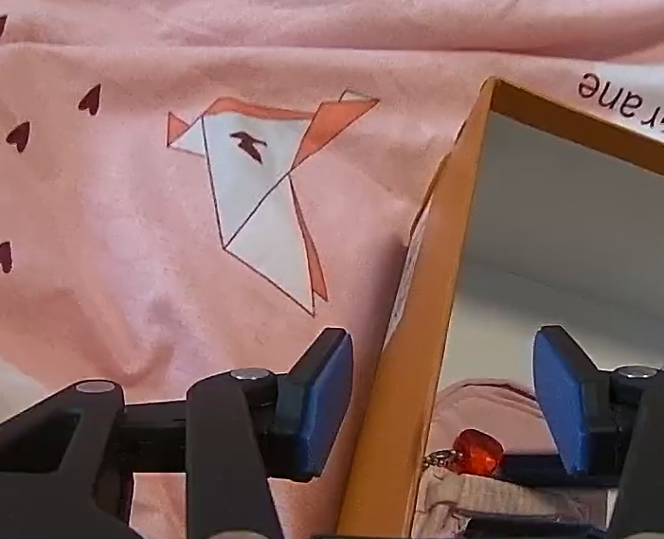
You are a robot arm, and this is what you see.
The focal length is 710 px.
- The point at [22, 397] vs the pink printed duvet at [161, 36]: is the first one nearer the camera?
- yes
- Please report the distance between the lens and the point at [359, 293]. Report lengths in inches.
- 12.0 inches
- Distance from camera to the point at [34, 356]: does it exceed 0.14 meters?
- yes
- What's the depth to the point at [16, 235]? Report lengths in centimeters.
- 24.8 centimeters
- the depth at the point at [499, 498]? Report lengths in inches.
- 8.9 inches
